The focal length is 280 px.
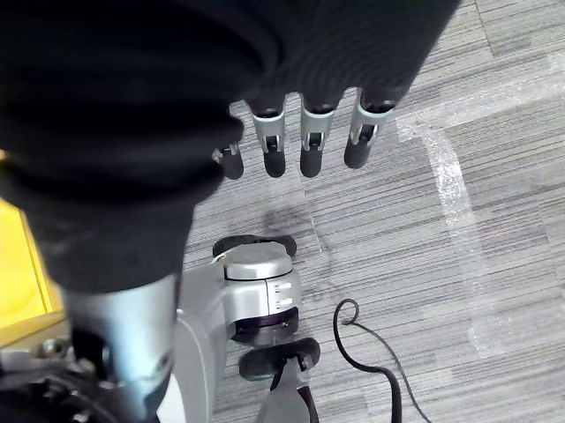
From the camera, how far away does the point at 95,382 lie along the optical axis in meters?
0.107

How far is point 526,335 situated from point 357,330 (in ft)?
1.114

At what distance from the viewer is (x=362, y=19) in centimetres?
6.2

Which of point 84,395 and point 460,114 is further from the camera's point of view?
point 460,114

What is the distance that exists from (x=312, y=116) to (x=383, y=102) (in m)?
0.037

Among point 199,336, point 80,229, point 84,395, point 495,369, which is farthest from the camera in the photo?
point 495,369

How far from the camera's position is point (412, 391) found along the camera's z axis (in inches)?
23.63

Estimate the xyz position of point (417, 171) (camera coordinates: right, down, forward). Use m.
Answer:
(0.316, -0.114, 0.599)

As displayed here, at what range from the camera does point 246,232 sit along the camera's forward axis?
629 mm

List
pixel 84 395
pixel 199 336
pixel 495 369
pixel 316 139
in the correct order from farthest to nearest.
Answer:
pixel 495 369 → pixel 199 336 → pixel 316 139 → pixel 84 395

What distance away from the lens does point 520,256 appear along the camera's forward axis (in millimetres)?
582

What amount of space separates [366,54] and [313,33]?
0.057 feet

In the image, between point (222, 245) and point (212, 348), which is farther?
point (222, 245)

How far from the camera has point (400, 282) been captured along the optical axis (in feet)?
1.971

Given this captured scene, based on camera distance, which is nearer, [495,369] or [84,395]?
[84,395]

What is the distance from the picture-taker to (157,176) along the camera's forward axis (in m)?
0.061

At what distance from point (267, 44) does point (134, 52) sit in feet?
0.093

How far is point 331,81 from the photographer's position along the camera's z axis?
8.2cm

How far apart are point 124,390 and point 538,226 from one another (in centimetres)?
76.9

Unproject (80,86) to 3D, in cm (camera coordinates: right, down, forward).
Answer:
(-3.1, -2.3, 4.7)

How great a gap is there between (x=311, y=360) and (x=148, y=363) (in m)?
0.552

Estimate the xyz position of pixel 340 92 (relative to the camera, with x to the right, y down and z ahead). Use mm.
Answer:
(24, -44, 94)

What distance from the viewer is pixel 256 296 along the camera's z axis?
301 millimetres
